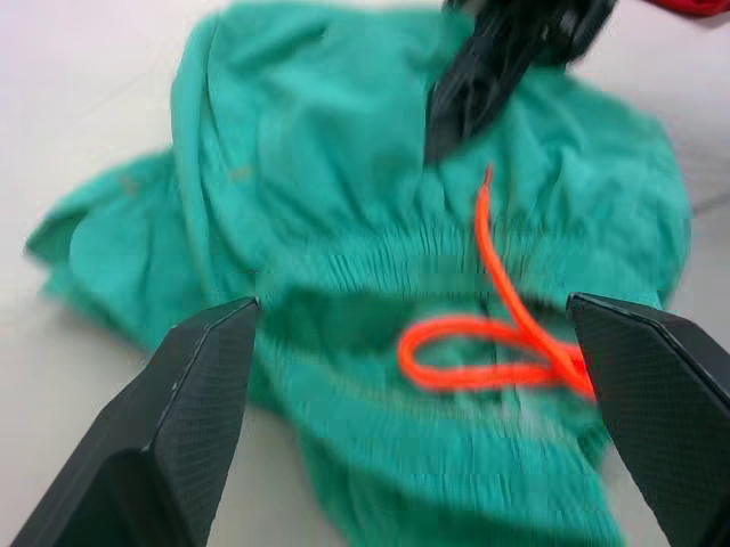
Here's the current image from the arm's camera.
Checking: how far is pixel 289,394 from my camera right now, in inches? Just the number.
5.2
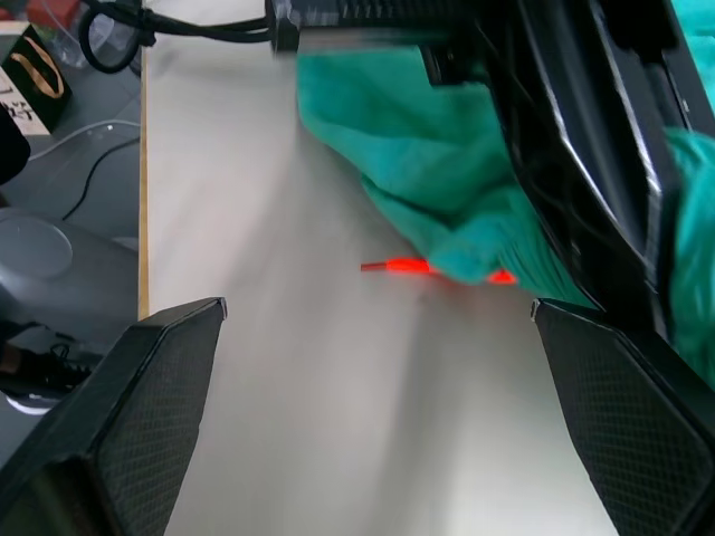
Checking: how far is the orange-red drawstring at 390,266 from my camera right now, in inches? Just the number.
6.9
